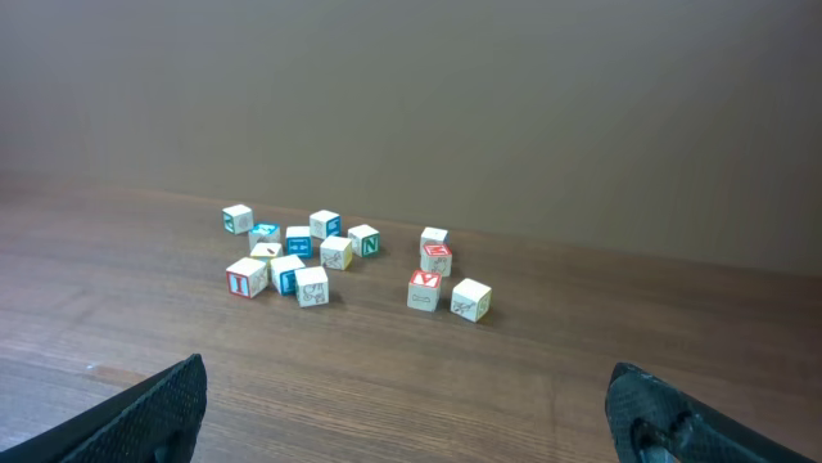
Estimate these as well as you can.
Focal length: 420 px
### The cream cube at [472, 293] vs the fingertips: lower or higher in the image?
Higher.

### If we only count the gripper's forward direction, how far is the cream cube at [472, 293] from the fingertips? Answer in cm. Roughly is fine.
29 cm.

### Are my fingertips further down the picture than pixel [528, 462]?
No.

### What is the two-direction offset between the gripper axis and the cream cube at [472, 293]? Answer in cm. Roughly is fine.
Right 6 cm, then down 17 cm.

